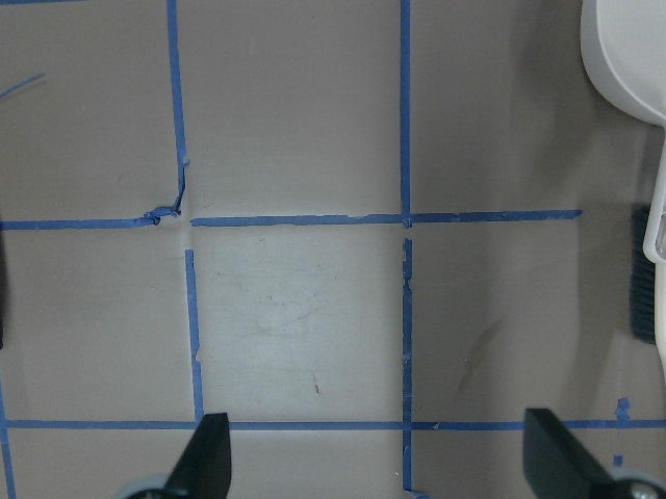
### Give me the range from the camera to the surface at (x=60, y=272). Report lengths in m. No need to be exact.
0.54 m from the camera.

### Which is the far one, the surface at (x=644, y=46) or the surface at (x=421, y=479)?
The surface at (x=421, y=479) is further.

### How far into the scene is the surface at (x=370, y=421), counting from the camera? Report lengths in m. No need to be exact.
Maybe 0.55 m.

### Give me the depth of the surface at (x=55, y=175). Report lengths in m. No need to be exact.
Estimated at 0.53 m.

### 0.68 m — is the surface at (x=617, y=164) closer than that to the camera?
yes

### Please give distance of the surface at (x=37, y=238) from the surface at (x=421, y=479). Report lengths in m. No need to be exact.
Straight line: 0.52 m.

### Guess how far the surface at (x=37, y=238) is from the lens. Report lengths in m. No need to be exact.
It's roughly 0.54 m from the lens.

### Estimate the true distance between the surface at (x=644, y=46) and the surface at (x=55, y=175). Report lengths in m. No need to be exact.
Around 0.63 m.

